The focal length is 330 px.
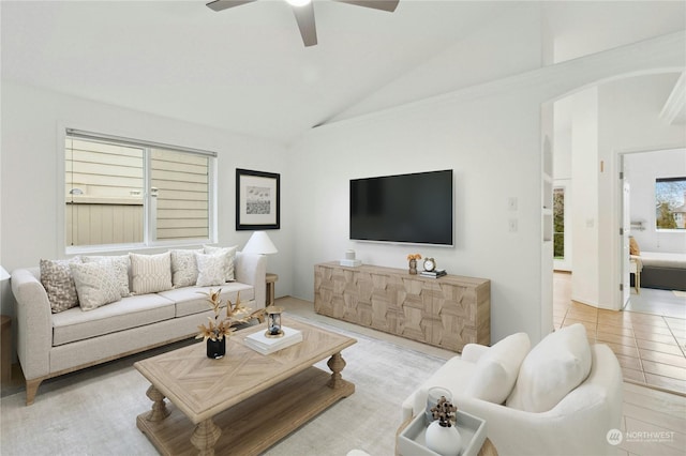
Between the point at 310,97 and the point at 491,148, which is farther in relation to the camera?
the point at 310,97

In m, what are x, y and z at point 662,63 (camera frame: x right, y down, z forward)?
(2.46, -1.26, 2.52)

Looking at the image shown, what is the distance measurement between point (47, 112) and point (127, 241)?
1453 mm

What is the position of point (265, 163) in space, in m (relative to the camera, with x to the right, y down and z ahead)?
(-1.17, -0.97, 4.91)

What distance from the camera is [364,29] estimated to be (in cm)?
318

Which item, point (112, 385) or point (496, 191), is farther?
point (496, 191)

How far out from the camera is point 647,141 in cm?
420

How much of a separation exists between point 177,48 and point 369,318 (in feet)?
10.8

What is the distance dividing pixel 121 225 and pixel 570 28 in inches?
208

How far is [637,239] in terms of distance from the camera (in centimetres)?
698

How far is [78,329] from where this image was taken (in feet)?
8.23

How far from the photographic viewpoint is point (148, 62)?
2955 mm

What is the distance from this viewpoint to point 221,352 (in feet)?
6.88

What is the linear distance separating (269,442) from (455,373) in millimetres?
1098

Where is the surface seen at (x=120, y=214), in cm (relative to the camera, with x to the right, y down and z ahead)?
(-253, -15, 373)

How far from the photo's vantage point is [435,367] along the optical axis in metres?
2.80

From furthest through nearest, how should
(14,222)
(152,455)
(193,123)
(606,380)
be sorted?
(193,123)
(14,222)
(152,455)
(606,380)

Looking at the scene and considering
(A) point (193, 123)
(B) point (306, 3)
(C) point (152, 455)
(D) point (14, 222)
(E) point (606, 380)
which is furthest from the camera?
(A) point (193, 123)

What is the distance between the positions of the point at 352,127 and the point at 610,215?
12.3 feet

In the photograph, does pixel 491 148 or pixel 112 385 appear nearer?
pixel 112 385

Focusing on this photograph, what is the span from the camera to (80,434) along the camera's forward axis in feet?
6.40

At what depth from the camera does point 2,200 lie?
2809mm

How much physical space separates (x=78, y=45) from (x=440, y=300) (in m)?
3.79
